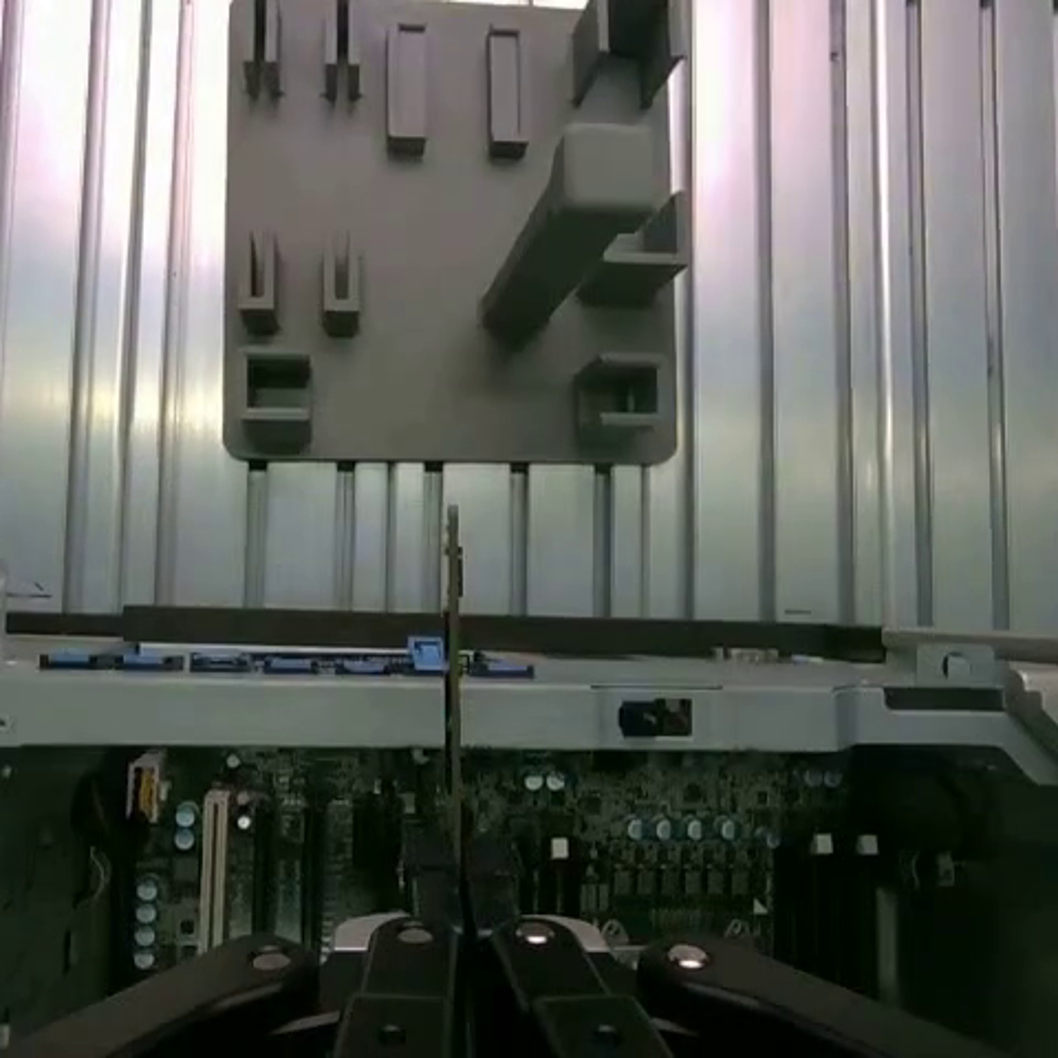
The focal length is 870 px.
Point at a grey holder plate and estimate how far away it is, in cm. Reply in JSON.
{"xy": [373, 225], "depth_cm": 39.7}
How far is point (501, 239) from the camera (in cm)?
40.2
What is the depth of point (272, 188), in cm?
39.5
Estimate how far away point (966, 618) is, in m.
0.41
